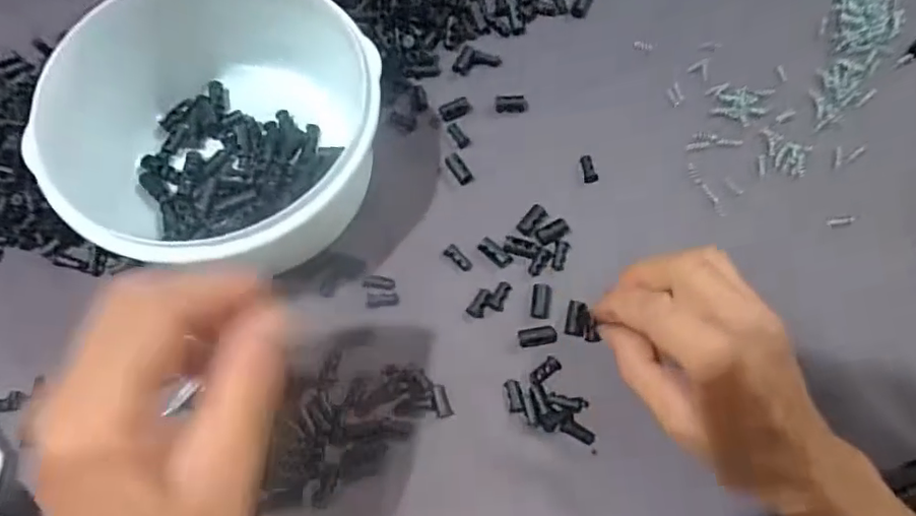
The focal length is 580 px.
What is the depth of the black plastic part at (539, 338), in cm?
31.4
